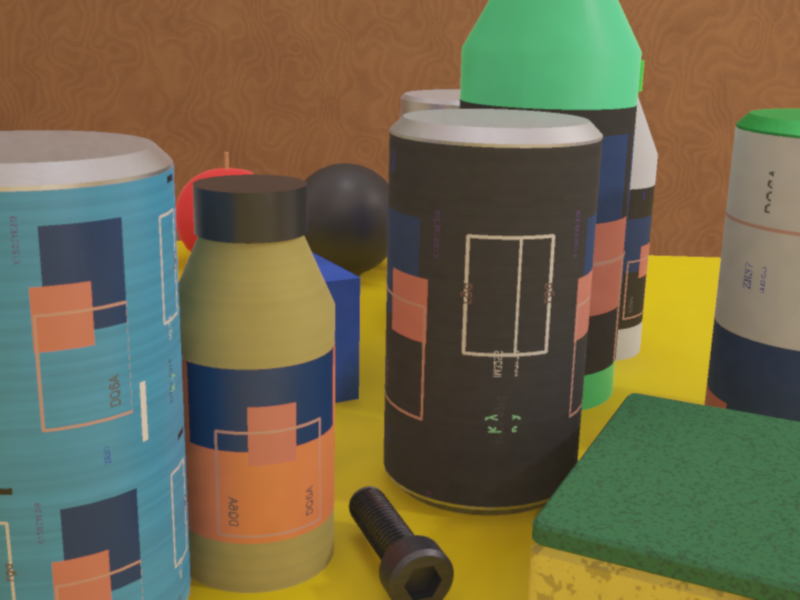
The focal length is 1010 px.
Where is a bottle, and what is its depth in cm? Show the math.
Location: (257, 388)
Edge pixels: (251, 174), (268, 591)
Size in the image = sqrt((268 - 251)^2 + (591 - 174)^2) = 417 px
Real size: about 11.3 cm
Distance from the camera = focal length * real size / size in the image = 1010 * 11.3 / 417 = 27.4 cm
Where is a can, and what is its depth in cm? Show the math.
Location: (487, 304)
Edge pixels: (386, 307), (588, 317)
Size in the image = sqrt((588 - 386)^2 + (317 - 307)^2) = 202 px
Real size: about 6.3 cm
Distance from the camera = focal length * real size / size in the image = 1010 * 6.3 / 202 = 31.5 cm
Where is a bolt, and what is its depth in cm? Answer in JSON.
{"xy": [401, 550], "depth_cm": 26.4}
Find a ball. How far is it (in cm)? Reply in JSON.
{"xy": [348, 216], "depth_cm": 56.5}
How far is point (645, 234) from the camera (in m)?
0.456
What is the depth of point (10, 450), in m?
0.215
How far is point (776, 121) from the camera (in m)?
0.329
